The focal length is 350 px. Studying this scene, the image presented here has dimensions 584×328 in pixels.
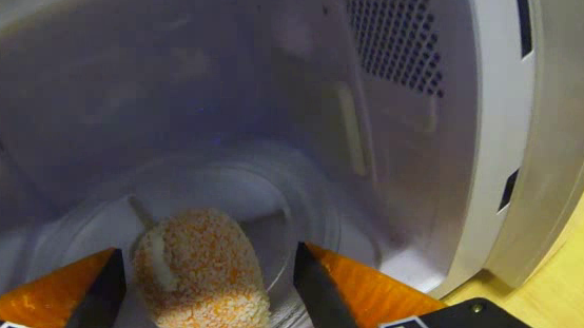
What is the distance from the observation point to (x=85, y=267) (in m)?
0.116

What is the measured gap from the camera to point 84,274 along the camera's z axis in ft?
0.361

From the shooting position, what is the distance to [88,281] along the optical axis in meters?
0.106

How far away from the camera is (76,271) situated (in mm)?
111

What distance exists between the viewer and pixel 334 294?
0.369ft

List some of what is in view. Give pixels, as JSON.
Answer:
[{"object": "food", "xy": [200, 285]}, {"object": "glass turntable", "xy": [266, 203]}]
